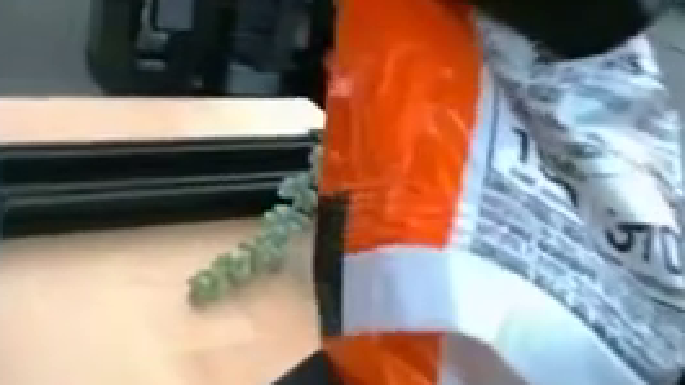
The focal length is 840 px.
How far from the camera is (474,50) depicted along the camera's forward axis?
0.081 m

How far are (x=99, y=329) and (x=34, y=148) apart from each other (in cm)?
14.4

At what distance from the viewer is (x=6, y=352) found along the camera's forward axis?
36.3 cm

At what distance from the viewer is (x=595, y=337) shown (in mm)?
74

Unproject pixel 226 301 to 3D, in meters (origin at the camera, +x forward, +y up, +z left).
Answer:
(0.428, -0.055, 0.057)

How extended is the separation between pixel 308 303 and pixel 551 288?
370mm

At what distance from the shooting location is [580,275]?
0.249 feet

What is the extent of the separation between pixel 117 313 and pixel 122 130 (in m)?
0.193

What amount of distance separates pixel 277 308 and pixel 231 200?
0.094 metres

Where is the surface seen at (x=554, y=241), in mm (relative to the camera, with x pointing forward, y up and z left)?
(76, -5, -20)

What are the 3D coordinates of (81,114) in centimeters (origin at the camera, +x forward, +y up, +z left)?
(58.0, 5.2, 17.3)

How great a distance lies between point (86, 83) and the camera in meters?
2.703

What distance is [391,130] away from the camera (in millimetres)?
79

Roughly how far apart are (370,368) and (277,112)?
58.8 cm

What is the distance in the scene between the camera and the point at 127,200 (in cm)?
46.9

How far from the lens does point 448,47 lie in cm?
8.1

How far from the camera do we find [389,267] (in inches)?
2.91
